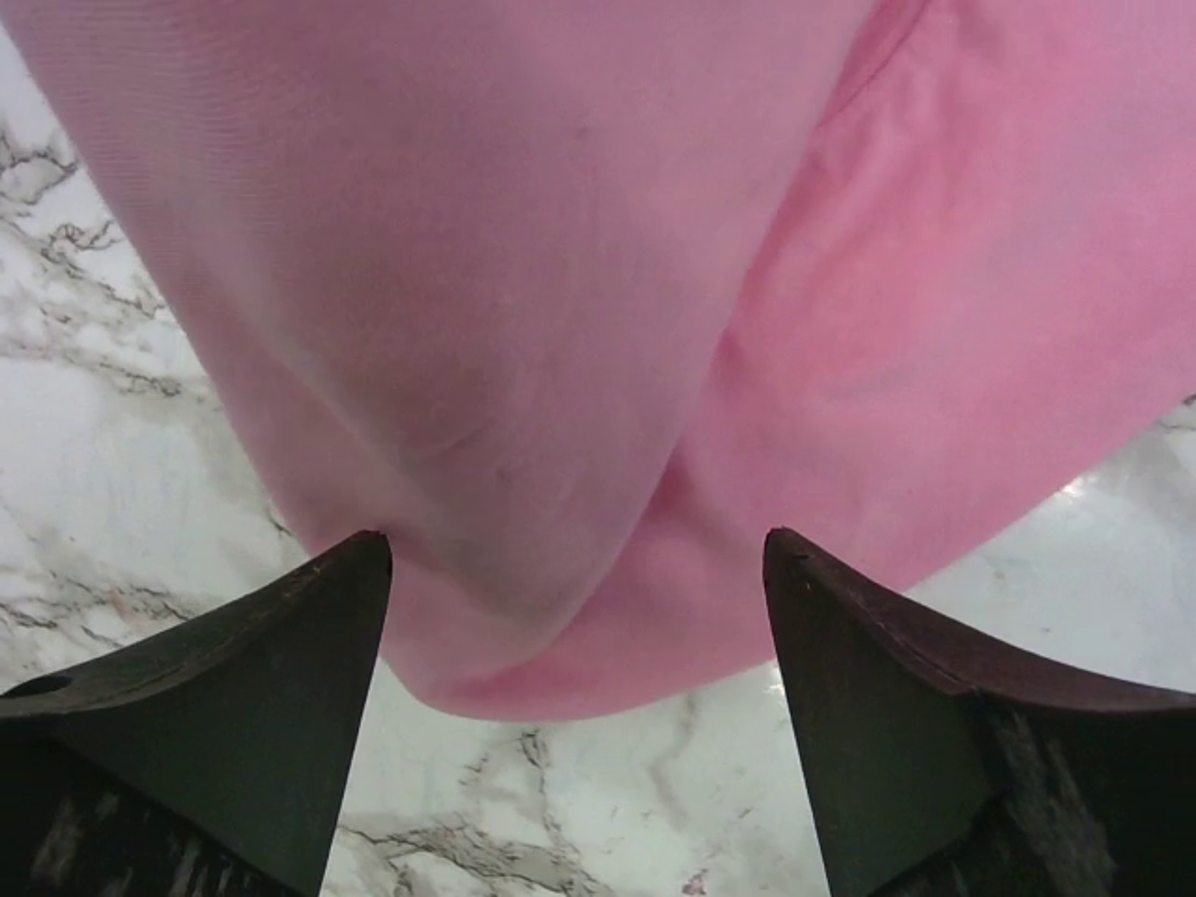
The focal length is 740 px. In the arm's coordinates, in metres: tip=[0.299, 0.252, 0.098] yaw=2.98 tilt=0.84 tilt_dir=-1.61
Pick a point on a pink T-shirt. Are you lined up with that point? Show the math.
Pink T-shirt: pixel (483, 350)
Going straight down, the gripper lands at: (596, 527)
Gap right in the picture: about -0.017 m
Gap up in the picture: about 0.040 m
Picture right, in the arm's axes = (cos(yaw), sin(yaw)) = (cos(2.98), sin(2.98)) = (-0.987, 0.161)
Picture up, in the arm's axes = (-sin(yaw), cos(yaw)) = (-0.161, -0.987)
Move = gap right * picture right + gap up * picture up = -0.017 * (-0.987, 0.161) + 0.040 * (-0.161, -0.987) = (0.010, -0.042) m
Target = tip + move = (0.299, 0.252) + (0.010, -0.042) = (0.309, 0.210) m
Distance to move = sqrt(0.010^2 + (-0.042)^2) = 0.043 m
Lined up (within 0.02 m)? 0.043 >= 0.02, so no
